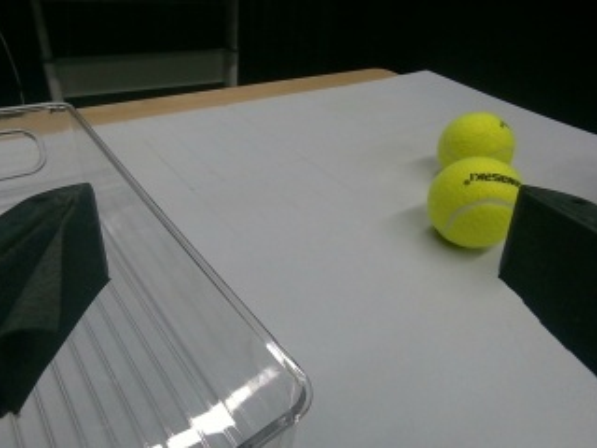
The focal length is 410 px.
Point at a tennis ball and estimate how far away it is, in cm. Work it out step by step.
Position in the image: (472, 191)
Endpoints: (459, 245), (482, 157)
Apparent size = sqrt((482 - 459)^2 + (245 - 157)^2) = 91 px
Real size: about 6.5 cm
Distance = focal length * real size / apparent size = 410 * 6.5 / 91 = 29.3 cm
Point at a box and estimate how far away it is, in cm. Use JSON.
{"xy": [170, 374], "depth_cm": 19.9}
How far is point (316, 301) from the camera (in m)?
0.248
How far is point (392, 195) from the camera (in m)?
0.360
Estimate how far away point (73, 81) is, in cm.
147.9
